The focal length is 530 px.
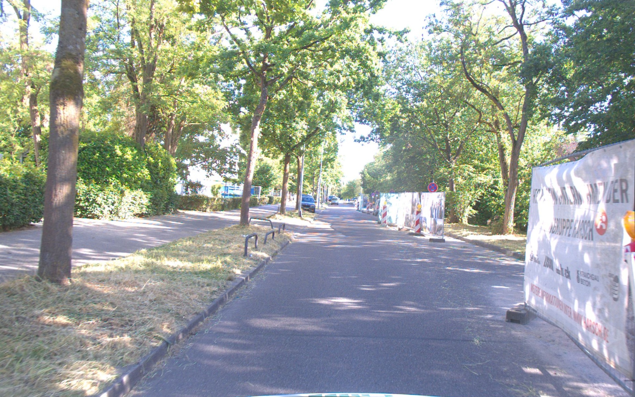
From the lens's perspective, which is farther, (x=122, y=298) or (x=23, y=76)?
(x=23, y=76)

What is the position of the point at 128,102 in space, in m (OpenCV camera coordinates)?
(-9.59, -4.38, 26.34)

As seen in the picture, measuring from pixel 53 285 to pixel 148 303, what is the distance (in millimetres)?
1074

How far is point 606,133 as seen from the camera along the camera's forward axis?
44.3 feet

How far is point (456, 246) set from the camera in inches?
766

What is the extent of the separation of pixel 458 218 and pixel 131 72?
2221 centimetres

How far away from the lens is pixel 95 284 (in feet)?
21.9

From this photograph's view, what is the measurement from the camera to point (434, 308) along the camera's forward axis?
7687 mm

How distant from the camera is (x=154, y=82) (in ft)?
82.9

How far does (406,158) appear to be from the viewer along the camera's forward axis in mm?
48247

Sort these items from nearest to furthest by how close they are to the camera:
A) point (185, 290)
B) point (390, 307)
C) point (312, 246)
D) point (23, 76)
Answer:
point (185, 290) < point (390, 307) < point (312, 246) < point (23, 76)

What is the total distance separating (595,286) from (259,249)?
751 centimetres

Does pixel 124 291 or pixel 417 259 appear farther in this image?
pixel 417 259

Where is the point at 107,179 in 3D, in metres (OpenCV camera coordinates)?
(-8.00, -0.57, 19.89)

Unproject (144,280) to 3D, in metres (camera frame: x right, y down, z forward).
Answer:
(-2.47, 1.13, 7.40)

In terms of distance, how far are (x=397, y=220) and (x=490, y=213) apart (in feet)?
34.8

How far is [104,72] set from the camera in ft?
76.8

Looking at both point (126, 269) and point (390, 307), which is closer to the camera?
point (390, 307)

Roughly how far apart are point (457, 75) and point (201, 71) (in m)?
11.7

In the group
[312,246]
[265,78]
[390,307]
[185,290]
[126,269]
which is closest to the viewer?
[185,290]

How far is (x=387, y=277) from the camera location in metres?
10.6

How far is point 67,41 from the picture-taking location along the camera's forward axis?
6.50m

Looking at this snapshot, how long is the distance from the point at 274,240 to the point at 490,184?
27445 mm
